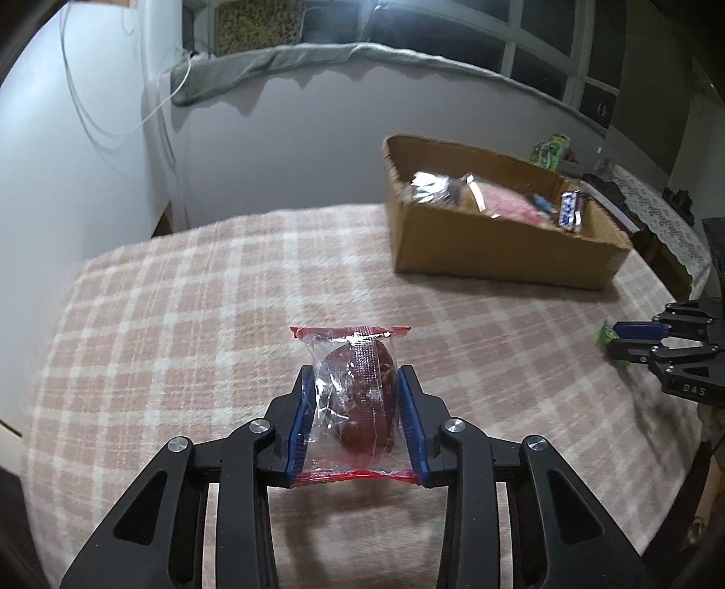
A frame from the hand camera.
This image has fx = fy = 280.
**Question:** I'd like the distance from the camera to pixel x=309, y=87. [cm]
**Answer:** The camera is 47.0 cm from pixel x=309, y=87.

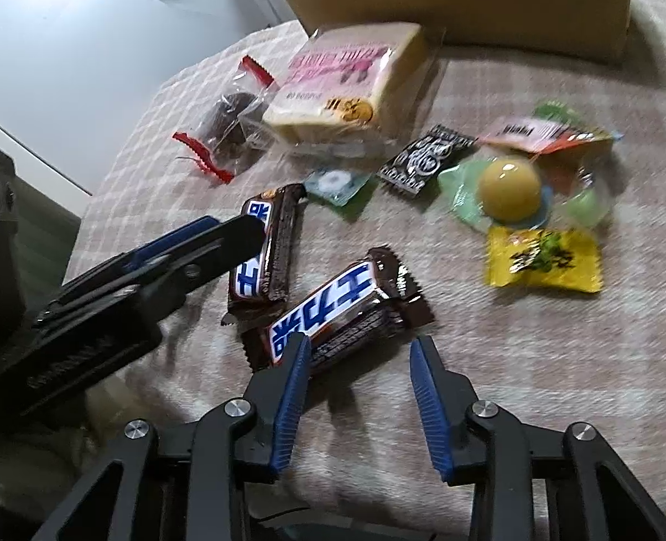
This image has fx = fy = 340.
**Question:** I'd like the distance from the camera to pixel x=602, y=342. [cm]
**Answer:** The camera is 9.5 cm from pixel x=602, y=342.

